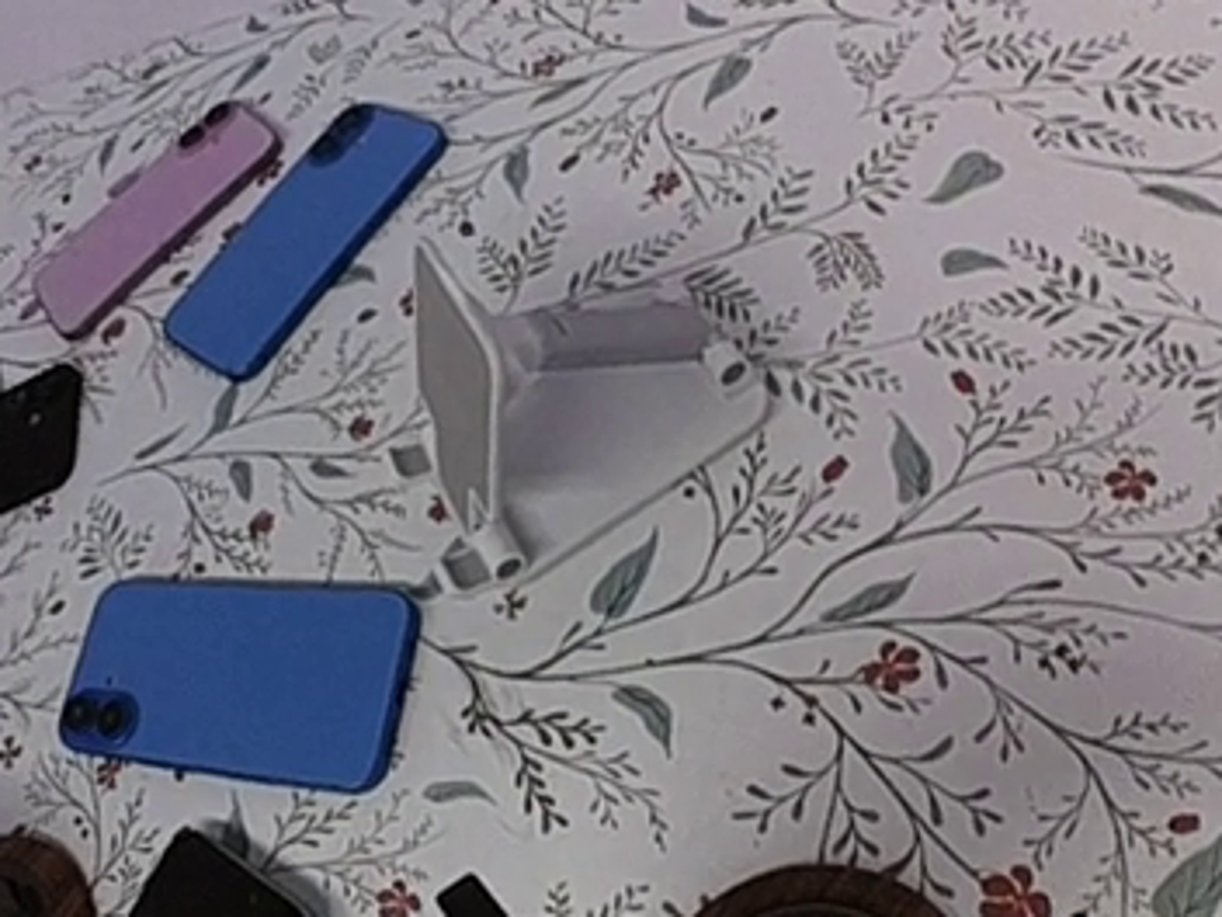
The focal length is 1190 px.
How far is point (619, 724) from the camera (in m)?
0.34
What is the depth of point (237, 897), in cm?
34.9
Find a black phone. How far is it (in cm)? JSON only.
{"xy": [8, 449], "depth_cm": 52.2}
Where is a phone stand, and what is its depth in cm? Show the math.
Pixel: (571, 415)
Edge pixels: (432, 417), (732, 447)
Apparent span = sqrt((732 - 432)^2 + (447 - 417)^2) = 301 px
True span: about 9.7 cm
Distance = focal length * true span / apparent span = 1190 * 9.7 / 301 = 38.3 cm
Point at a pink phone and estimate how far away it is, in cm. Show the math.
Pixel: (230, 144)
Edge pixels: (47, 312), (258, 116)
Apparent span = sqrt((258 - 47)^2 + (312 - 116)^2) = 288 px
True span: about 14.7 cm
Distance = focal length * true span / apparent span = 1190 * 14.7 / 288 = 60.7 cm
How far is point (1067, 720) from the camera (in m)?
0.29
